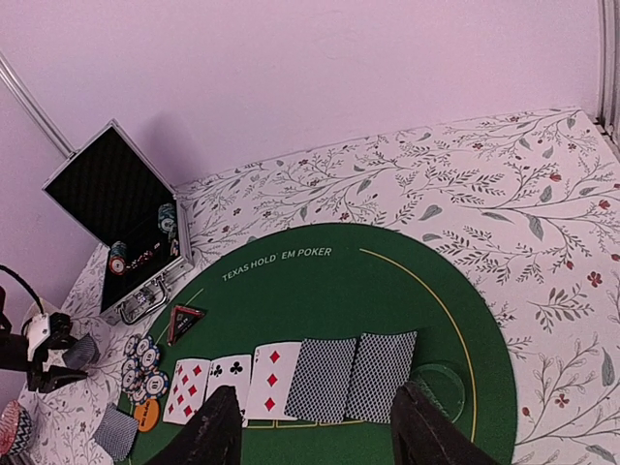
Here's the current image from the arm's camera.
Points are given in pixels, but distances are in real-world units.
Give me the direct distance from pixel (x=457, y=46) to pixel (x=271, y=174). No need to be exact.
About 39 cm
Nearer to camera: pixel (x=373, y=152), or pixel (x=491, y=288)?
Pixel (x=491, y=288)
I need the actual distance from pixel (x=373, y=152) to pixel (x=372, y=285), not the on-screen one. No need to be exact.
About 25 cm
